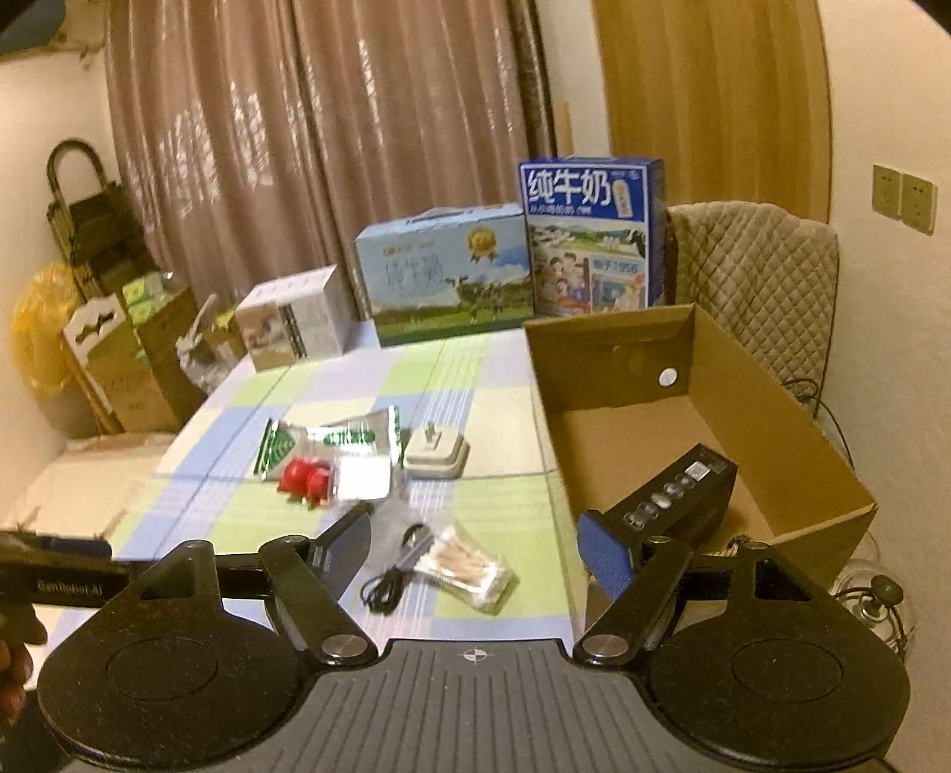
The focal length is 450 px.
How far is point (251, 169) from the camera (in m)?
1.373
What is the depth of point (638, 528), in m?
0.289
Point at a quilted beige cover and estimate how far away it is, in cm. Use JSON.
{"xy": [761, 267], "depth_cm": 68.3}
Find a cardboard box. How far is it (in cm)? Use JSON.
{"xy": [444, 272], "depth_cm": 69.2}
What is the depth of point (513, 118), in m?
1.236
